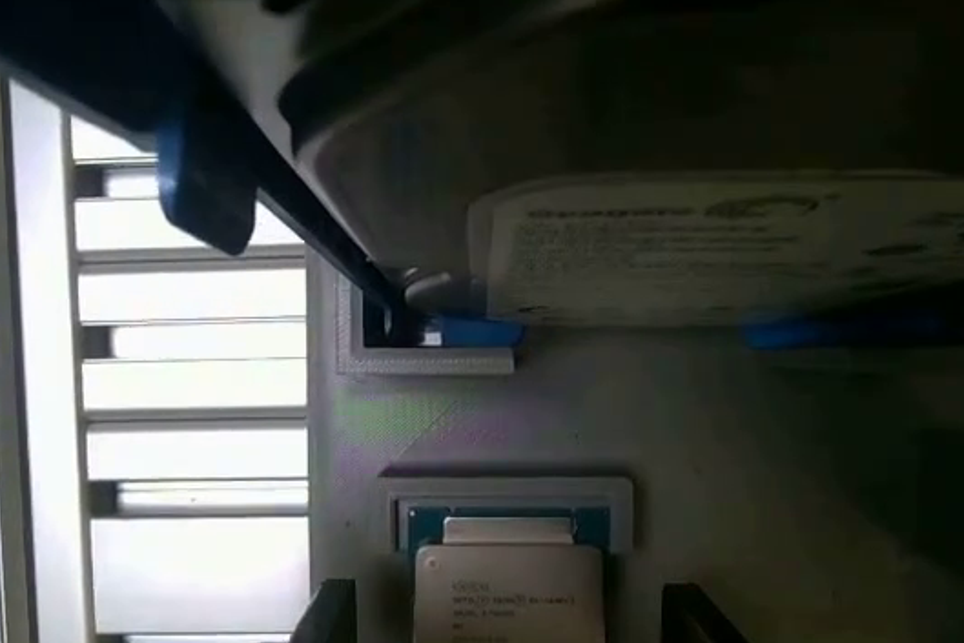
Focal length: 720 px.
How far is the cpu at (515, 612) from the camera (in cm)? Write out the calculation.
Real span: about 4.2 cm
Opposite edges: (413, 611), (604, 613)
Apparent span = sqrt((604 - 413)^2 + (613 - 611)^2) = 191 px
Distance = focal length * real span / apparent span = 720 * 4.2 / 191 = 15.8 cm
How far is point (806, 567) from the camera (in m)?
0.168
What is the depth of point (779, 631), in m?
0.170
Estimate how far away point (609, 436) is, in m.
0.168
